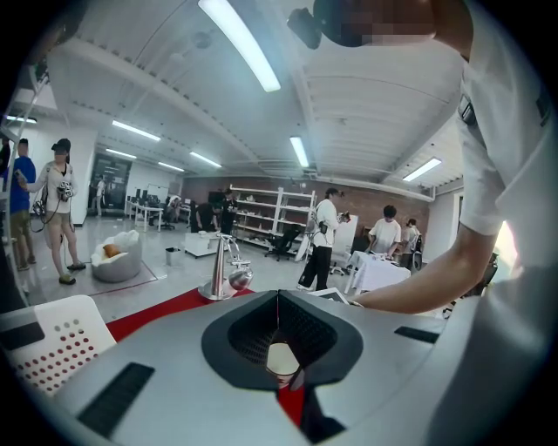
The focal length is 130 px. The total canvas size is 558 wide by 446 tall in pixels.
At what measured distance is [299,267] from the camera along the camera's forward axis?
10.645 ft

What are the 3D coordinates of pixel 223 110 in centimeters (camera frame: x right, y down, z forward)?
(-101.8, -219.4, 192.7)

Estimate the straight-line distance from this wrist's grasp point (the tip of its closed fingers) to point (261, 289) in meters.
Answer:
2.249

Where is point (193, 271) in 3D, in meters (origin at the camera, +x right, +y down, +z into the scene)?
(-1.454, 0.802, 2.018)

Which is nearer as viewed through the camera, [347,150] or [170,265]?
[170,265]

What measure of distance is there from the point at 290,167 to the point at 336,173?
5.072 feet

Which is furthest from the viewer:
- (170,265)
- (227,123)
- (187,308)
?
(227,123)

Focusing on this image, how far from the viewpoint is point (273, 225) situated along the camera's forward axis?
4.229 m

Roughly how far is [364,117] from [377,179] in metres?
2.635

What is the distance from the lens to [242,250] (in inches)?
147.50

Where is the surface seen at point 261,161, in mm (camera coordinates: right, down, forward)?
(-500, -2090, 4038)

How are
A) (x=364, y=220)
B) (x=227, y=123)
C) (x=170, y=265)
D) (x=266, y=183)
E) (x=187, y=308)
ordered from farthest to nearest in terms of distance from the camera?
(x=266, y=183), (x=364, y=220), (x=227, y=123), (x=170, y=265), (x=187, y=308)

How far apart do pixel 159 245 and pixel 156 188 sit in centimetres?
345.5

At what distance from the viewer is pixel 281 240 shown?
12.181 ft

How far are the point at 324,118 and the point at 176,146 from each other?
14.276 ft

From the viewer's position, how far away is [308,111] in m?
1.575

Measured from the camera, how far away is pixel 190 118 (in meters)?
2.098

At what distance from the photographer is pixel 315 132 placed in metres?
2.138

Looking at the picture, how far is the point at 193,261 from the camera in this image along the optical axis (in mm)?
2339

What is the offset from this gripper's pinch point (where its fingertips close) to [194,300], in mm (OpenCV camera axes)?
(-320, 230, 304)

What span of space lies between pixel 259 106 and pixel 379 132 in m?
2.187

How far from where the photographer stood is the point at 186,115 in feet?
6.432

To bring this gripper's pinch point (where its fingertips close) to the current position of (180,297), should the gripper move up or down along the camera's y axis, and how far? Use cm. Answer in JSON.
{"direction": "down", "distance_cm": 22.1}

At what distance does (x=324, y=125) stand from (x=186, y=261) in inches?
146.28

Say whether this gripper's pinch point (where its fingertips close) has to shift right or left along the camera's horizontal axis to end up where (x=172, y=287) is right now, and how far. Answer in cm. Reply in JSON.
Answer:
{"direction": "left", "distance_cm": 148.8}

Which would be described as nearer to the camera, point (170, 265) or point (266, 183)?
point (170, 265)
